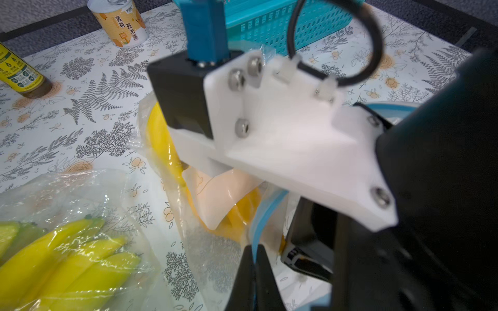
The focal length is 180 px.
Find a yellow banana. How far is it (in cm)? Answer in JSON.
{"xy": [97, 249], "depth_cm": 16.9}
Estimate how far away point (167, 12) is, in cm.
40.9
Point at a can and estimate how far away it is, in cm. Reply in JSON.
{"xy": [116, 14], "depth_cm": 30.7}
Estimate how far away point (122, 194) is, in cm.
21.9
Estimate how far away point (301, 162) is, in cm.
6.3
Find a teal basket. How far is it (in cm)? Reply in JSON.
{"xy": [242, 14], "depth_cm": 19.8}
